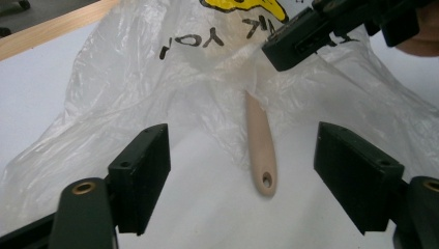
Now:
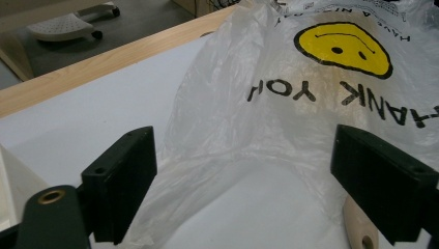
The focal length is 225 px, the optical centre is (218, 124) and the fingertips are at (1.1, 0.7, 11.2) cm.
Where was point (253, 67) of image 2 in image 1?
[159, 24]
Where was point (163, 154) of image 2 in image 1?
[64, 119]
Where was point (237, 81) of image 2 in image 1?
[144, 38]
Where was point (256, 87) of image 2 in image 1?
[167, 46]
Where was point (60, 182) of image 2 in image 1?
out of view
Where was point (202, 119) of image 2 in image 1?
[112, 84]
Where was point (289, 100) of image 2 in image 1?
[199, 48]
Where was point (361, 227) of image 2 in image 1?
[262, 163]
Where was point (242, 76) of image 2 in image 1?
[149, 32]
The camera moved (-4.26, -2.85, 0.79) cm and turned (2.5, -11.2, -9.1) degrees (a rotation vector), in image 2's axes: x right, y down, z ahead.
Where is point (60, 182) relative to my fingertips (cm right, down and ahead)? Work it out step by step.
In image 1: out of view, so can't triangulate
Estimated depth: about 21.6 cm
Right of the camera: about -15.4 cm
Down from the camera: about 5.6 cm
From the fingertips = (right, down, depth) - fingertips = (-15.4, 5.6, 21.6) - (1.1, 0.7, 11.2) = (-16.5, 4.9, 10.4) cm
Between the fingers? no
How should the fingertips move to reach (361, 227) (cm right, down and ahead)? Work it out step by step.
In image 1: (262, 163)
Lens distortion: small
With the camera's turn undone = (262, 163) rotated by (-2.5, 11.2, 9.1) degrees = (302, 186)
Shift in x = 302 - 361 = -59 px
Pixels from centre = 302 - 218 = 84 px
Depth = (focal length * move right - pixels from centre * move ahead) / shift = (225 * (-4.26) - 84 * 0.79) / (-59) = (-958.5 - 66.36) / (-59) = -1024.86 / (-59) = 17.4 cm
Right of the camera: about 11.2 cm
Down from the camera: about 8.1 cm
From the fingertips = (right, down, depth) - fingertips = (11.2, 8.1, 17.4) - (1.1, 0.7, 11.2) = (10.1, 7.4, 6.2) cm
Between the fingers? no
